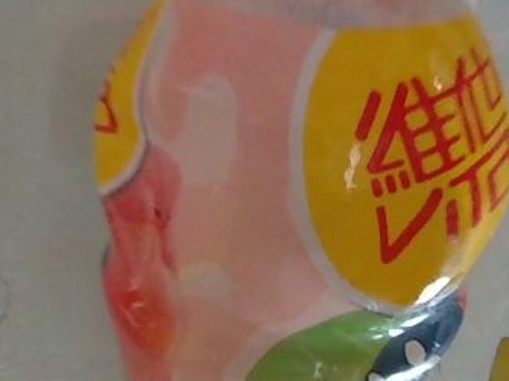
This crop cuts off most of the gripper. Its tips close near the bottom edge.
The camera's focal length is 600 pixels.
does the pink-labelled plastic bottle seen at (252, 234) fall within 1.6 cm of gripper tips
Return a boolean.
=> False
